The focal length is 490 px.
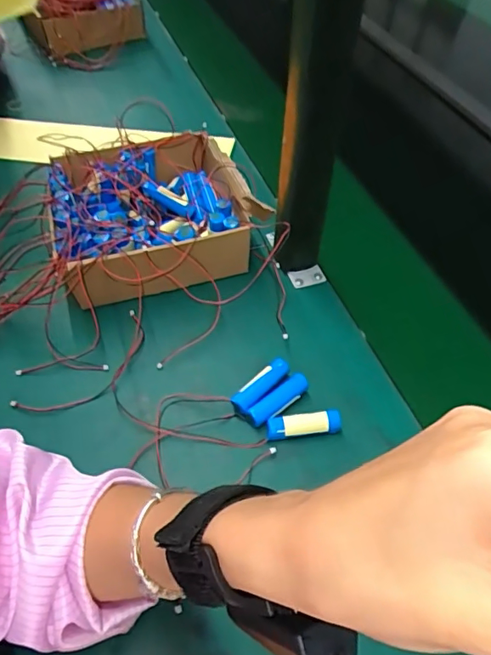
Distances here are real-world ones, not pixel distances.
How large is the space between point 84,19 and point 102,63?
0.233 feet

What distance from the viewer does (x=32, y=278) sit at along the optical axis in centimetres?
49.7

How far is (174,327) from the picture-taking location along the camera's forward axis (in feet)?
1.743

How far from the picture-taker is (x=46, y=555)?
0.900ft

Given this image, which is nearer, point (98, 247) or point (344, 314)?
point (98, 247)

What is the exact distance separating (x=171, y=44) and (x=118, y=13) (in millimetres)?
105

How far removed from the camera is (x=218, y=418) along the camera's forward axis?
46.3 cm

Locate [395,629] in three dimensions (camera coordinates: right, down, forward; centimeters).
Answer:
(4.5, 9.0, 14.7)

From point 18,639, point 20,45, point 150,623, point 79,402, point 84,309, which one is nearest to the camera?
point 18,639

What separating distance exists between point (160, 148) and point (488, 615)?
0.593 meters

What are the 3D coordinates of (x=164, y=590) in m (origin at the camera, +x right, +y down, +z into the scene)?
(-0.042, 0.135, 0.253)

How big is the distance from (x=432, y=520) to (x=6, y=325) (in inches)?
19.02

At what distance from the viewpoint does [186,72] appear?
879mm

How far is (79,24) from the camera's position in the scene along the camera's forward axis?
0.854m

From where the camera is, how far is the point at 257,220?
1.771 feet

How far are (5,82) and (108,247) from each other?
578 millimetres

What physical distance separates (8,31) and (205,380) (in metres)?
0.796

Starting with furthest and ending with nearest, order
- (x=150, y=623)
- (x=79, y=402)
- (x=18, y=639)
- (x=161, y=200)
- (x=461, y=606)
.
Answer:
(x=161, y=200) > (x=79, y=402) > (x=150, y=623) > (x=18, y=639) > (x=461, y=606)

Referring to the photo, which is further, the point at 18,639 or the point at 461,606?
the point at 18,639

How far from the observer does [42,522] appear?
0.288 metres

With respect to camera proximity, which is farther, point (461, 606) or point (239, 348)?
point (239, 348)

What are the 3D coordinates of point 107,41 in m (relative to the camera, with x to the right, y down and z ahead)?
(-0.248, -0.513, 0.882)

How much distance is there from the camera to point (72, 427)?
1.521 feet
